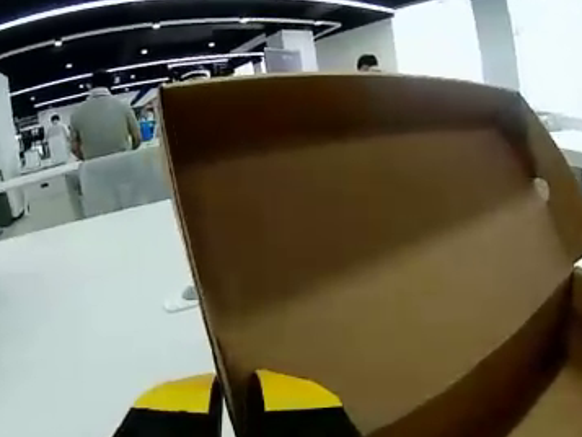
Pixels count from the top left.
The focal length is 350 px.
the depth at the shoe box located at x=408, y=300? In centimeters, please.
16.1
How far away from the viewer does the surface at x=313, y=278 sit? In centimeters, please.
15.2
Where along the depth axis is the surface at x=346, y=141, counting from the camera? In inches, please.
7.5
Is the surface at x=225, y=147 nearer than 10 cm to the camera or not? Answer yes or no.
No.
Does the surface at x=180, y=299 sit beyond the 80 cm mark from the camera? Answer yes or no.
No.
